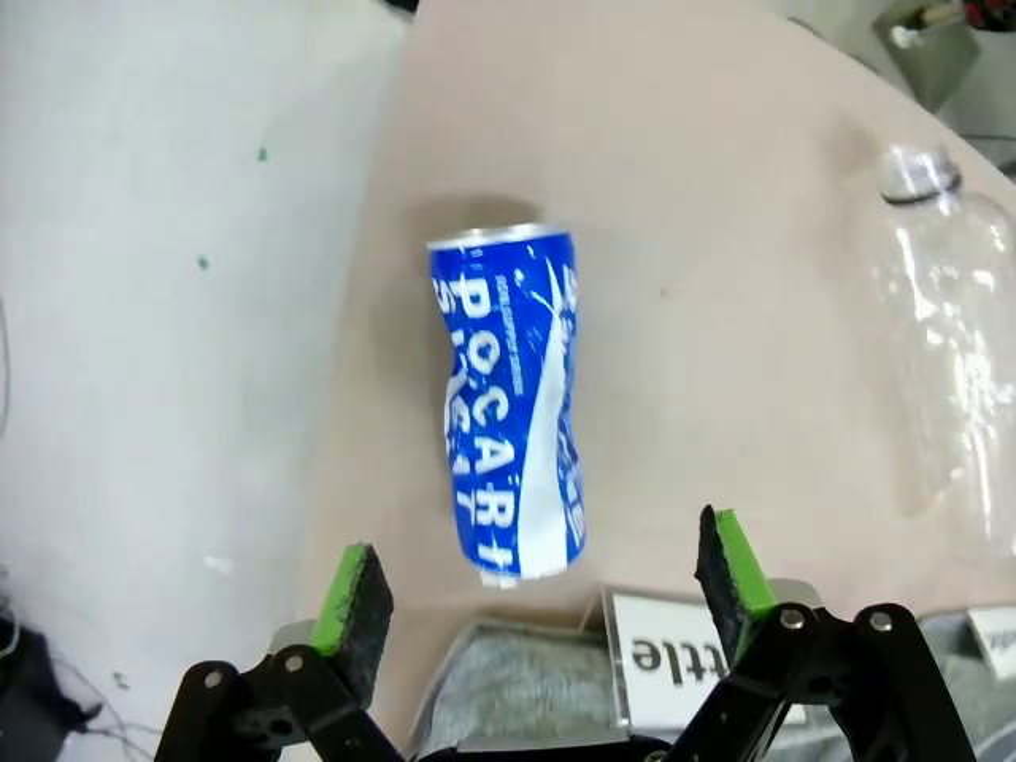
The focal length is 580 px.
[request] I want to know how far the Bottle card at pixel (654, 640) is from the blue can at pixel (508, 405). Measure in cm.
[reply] roughly 15.9 centimetres
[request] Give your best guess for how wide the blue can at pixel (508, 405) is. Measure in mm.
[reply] roughly 47 millimetres
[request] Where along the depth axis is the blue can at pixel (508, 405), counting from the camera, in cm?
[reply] roughly 19.7 centimetres
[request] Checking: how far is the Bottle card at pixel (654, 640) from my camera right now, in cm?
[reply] roughly 26.7 centimetres
